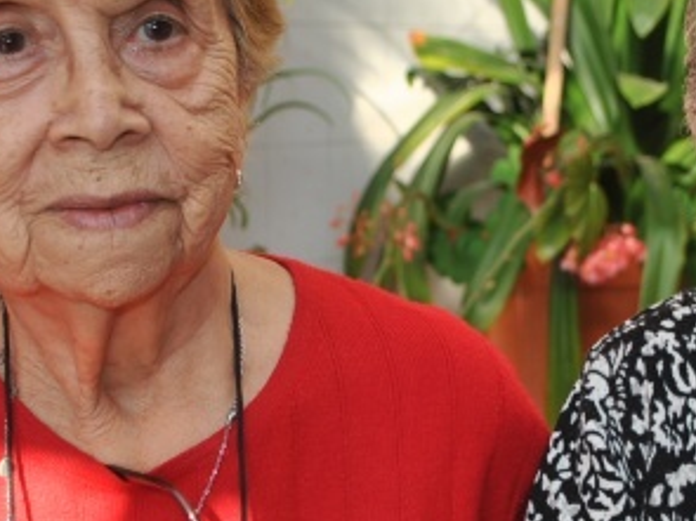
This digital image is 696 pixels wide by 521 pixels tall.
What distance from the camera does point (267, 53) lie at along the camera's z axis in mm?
1422

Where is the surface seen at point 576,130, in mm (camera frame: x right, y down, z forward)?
(516, -291, 3616)

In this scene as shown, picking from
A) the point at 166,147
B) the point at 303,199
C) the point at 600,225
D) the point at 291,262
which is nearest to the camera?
the point at 166,147

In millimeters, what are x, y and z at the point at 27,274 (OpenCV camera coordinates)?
(-252, 12, 1278)

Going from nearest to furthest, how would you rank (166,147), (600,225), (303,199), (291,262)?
(166,147), (291,262), (600,225), (303,199)

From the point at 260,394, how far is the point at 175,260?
17cm

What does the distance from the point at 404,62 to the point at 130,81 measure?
10.1ft

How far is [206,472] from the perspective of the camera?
1.35 m

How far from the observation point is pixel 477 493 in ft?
4.56

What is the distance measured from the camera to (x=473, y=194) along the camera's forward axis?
3.90 metres

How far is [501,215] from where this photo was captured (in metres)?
3.71

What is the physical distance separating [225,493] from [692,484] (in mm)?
397

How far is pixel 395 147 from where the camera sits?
412 cm

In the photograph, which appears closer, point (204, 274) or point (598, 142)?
point (204, 274)

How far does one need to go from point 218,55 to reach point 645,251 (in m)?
2.28

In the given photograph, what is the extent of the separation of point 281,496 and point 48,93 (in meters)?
0.39

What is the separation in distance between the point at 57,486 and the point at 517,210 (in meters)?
2.47

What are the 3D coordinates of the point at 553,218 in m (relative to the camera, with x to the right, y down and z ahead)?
(0.45, -0.09, 3.54)

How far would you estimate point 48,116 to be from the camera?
1.25 meters

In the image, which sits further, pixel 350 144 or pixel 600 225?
pixel 350 144

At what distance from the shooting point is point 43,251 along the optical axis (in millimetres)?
1266

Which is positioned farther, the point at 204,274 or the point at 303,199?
the point at 303,199

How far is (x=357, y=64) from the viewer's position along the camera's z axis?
4194 millimetres
